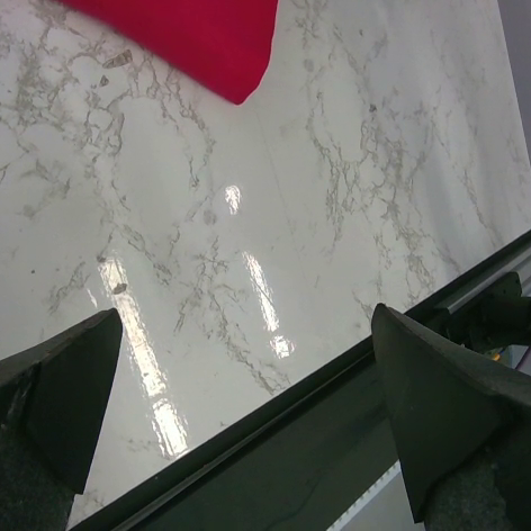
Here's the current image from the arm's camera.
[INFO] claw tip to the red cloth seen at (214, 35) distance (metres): 0.277
